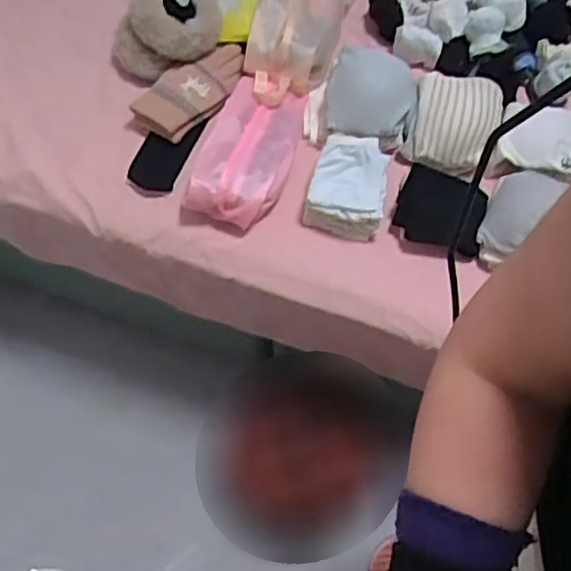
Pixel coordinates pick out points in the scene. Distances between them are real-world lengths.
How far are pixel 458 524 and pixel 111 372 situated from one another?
1.128 m

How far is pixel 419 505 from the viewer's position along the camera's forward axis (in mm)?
377

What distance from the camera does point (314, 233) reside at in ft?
3.108

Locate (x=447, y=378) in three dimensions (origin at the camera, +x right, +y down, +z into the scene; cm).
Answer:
(9.6, 5.5, 38.8)

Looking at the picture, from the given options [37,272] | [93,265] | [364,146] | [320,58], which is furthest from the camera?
[37,272]

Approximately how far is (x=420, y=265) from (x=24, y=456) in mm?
968

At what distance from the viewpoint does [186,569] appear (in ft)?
4.575

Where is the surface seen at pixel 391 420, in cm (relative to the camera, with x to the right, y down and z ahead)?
(21.1, 26.7, 130.1)

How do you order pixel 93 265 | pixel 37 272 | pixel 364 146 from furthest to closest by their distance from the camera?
1. pixel 37 272
2. pixel 93 265
3. pixel 364 146

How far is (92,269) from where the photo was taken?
3.870 ft

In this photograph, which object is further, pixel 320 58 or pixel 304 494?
pixel 304 494

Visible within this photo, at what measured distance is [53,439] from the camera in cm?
141.4

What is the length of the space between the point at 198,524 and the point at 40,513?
0.340 m

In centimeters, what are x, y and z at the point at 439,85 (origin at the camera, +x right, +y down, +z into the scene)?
(22.4, -28.9, 96.7)

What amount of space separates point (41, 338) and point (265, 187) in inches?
27.42

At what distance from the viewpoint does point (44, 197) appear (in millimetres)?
1003

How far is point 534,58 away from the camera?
102.4 centimetres

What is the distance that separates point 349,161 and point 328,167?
0.032 meters

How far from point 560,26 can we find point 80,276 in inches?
37.83

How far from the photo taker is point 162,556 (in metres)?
1.422

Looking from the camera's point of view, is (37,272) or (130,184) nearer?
(130,184)

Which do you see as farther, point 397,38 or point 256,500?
point 256,500

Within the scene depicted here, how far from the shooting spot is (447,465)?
0.379 meters
